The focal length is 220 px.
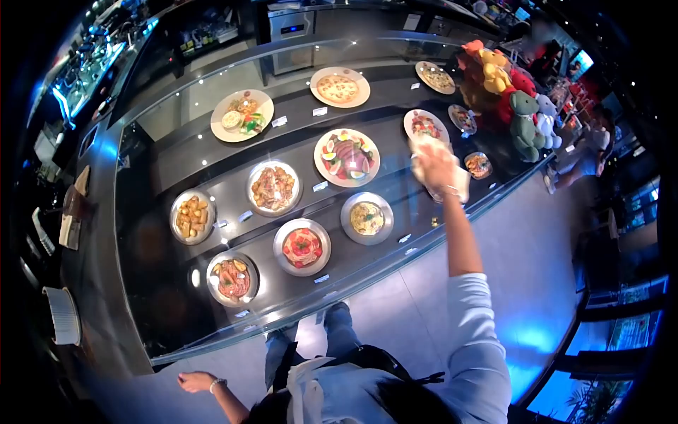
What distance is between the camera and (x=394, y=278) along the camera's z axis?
1.402 meters

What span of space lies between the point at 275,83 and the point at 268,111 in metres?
1.415

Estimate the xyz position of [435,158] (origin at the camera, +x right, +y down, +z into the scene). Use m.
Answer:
(0.227, -0.149, 0.493)

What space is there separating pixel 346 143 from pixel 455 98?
2.728 feet

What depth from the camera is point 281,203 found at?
2.621 feet

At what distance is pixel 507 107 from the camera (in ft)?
2.045

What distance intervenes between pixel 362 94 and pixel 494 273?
1488mm

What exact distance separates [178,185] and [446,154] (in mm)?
1187

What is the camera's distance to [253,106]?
2.373ft

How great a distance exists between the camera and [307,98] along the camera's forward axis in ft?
2.628

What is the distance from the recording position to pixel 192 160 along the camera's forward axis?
1.059 meters

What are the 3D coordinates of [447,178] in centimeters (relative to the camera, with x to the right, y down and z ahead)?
(24.0, -9.2, 46.0)

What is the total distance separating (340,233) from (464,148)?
905 millimetres

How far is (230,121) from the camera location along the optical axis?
69.3 centimetres

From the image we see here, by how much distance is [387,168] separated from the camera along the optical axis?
2.120 meters

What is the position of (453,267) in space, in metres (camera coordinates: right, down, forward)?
(0.198, 0.090, 0.349)

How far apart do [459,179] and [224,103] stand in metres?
0.920

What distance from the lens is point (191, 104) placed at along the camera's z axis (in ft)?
10.643
